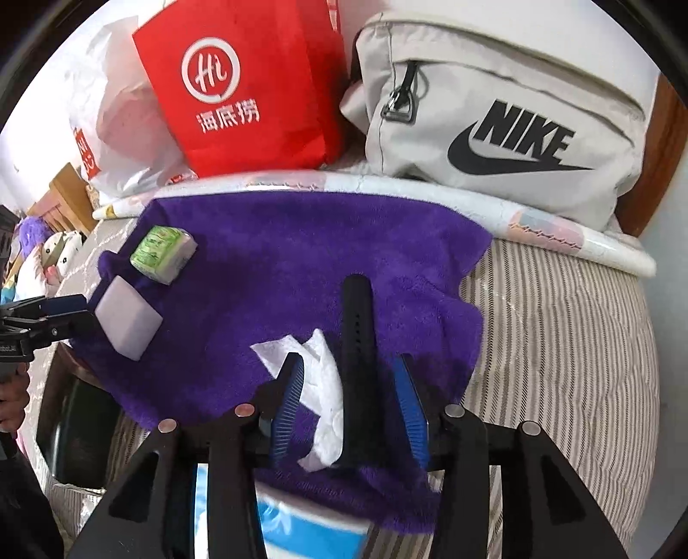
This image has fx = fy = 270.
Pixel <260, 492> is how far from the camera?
8.5cm.
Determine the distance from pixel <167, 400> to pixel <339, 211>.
20.5cm.
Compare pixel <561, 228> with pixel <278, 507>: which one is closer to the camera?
Pixel <278, 507>.
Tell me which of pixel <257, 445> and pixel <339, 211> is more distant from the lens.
Pixel <339, 211>.
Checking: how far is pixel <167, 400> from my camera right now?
15.6cm.
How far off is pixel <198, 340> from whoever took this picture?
18.5cm.
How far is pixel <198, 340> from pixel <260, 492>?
13.8cm.
